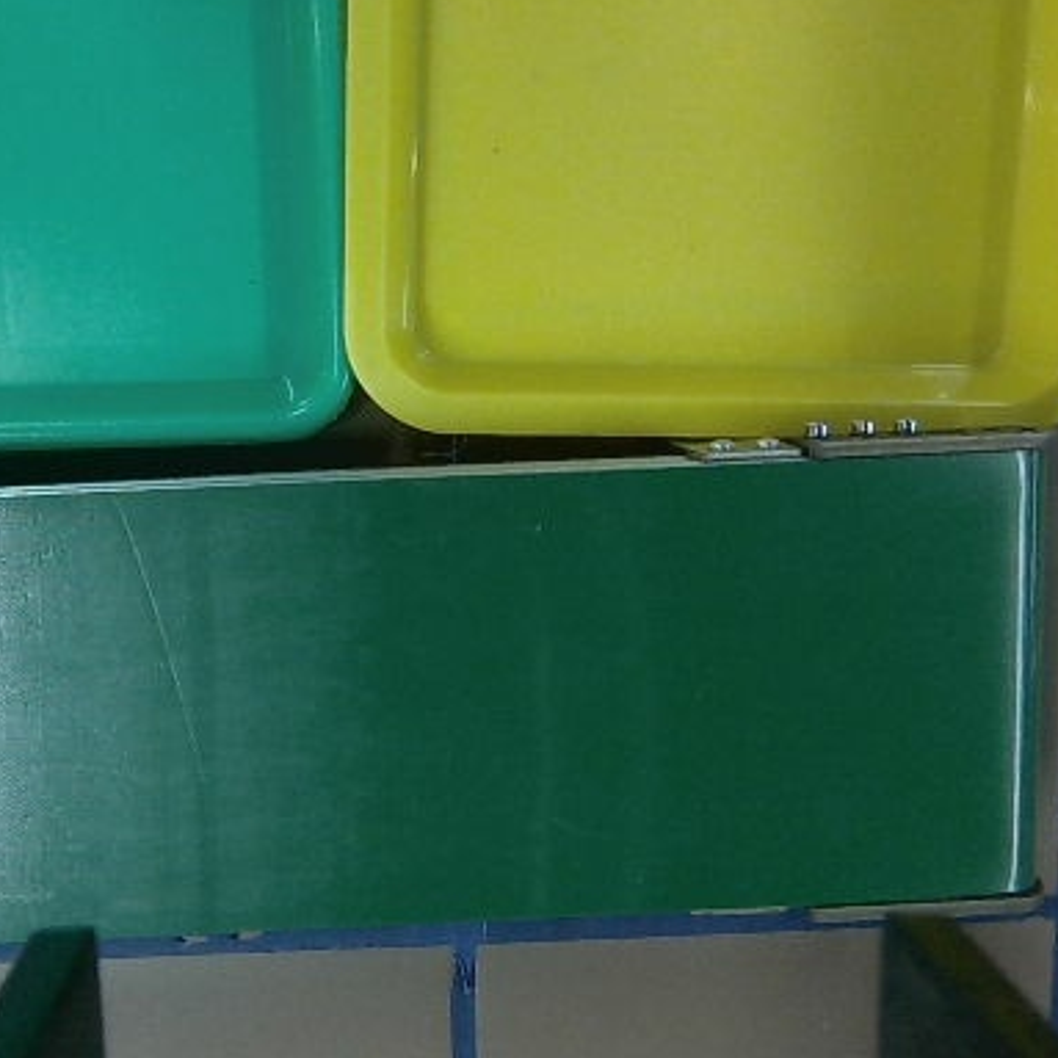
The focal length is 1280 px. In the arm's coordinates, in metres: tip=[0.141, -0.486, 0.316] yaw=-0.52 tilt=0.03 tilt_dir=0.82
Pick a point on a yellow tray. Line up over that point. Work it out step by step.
Yellow tray: at (741, 120)
Where the gripper would land: (422, 603)
Offset right in the image ≈ 0.118 m
Offset up in the image ≈ 0.160 m
Image right, in the arm's axes = (cos(yaw), sin(yaw)) = (cos(-0.52), sin(-0.52)) = (0.868, -0.497)
Image up, in the arm's axes = (-sin(yaw), cos(yaw)) = (0.497, 0.868)
Move = offset right × image right + offset up × image up = 0.118 × (0.868, -0.497) + 0.160 × (0.497, 0.868) = (0.182, 0.080) m
New position = tip + move = (0.141, -0.486) + (0.182, 0.080) = (0.323, -0.406) m
Length of the move = √(0.182² + 0.080²) = 0.199 m
Lined up to begin with (within 0.02 m)? 0.199 ≥ 0.02, so no
